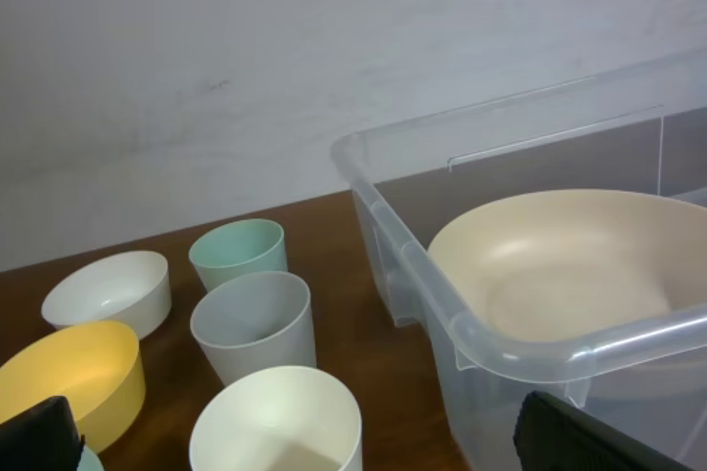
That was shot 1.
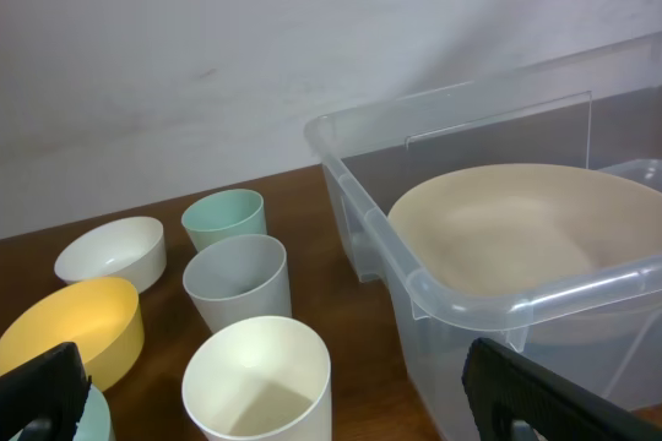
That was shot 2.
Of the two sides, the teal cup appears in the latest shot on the left.
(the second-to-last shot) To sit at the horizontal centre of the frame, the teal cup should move right.
